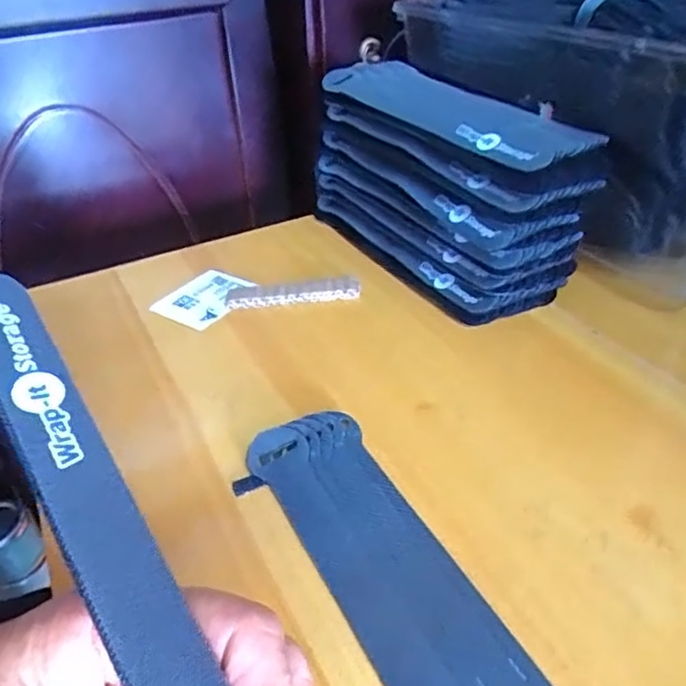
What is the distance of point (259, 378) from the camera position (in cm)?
32.3

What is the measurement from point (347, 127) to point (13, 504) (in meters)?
0.479

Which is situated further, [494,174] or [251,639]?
[494,174]

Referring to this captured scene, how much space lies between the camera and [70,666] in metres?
0.154

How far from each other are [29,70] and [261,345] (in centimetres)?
31.0

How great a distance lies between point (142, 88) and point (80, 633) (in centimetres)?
47.8

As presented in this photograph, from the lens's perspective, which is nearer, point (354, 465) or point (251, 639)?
point (251, 639)

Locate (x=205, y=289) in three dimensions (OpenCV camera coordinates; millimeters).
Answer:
(-93, -36, 410)

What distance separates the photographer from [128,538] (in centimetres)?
15.6

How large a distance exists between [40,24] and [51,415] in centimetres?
40.7

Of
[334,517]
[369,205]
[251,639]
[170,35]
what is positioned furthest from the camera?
[170,35]

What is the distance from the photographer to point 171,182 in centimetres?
55.4

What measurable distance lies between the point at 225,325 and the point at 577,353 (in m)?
0.208

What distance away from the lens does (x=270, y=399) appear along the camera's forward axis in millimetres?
308

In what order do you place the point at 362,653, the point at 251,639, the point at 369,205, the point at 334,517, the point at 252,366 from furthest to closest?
the point at 369,205, the point at 252,366, the point at 334,517, the point at 362,653, the point at 251,639

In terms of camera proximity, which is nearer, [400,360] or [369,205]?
[400,360]

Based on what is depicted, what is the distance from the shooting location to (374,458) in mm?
275

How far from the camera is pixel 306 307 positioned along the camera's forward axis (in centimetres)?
39.2

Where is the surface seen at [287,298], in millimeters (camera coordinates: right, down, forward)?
(-36, -28, 390)

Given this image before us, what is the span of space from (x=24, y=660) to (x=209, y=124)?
49.5 centimetres

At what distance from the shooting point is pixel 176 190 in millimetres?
564

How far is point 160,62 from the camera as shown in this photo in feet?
1.681

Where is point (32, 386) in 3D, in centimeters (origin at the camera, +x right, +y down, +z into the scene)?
(-8.7, 1.2, 17.0)
